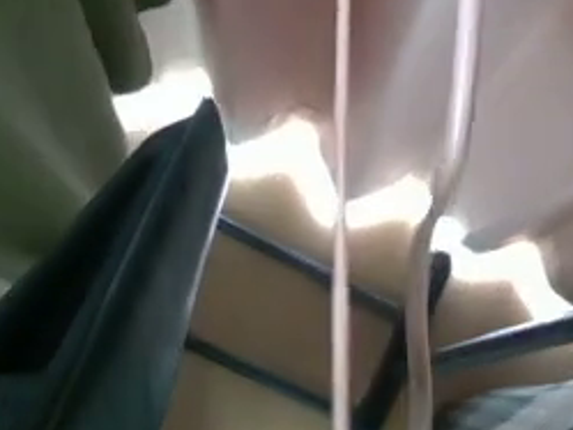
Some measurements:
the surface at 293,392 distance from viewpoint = 1.027 meters
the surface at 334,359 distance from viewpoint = 1.031 meters
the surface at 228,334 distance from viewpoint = 1.019 meters
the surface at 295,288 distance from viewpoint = 1.034 meters
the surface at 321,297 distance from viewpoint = 1.039 meters
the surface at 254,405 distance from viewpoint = 1.022 meters
